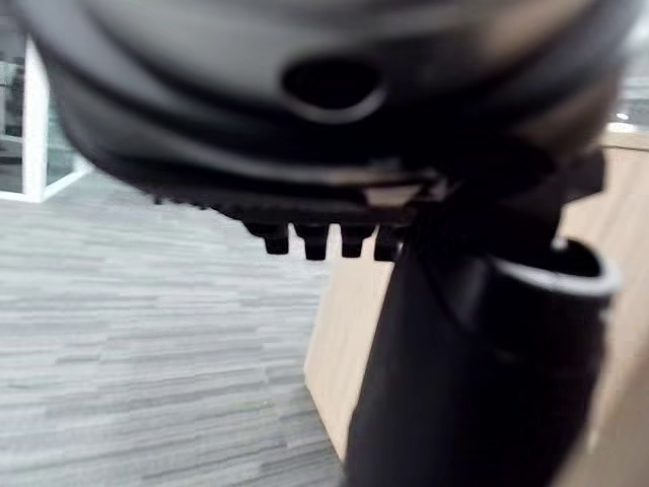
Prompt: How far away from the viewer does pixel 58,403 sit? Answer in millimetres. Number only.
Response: 737

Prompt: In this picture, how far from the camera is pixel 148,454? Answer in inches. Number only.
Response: 27.0

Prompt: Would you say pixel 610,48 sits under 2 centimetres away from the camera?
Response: no

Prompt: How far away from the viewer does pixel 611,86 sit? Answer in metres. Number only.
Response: 0.041

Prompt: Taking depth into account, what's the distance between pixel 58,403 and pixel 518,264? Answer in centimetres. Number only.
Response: 104.9

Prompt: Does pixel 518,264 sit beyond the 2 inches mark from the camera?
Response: yes

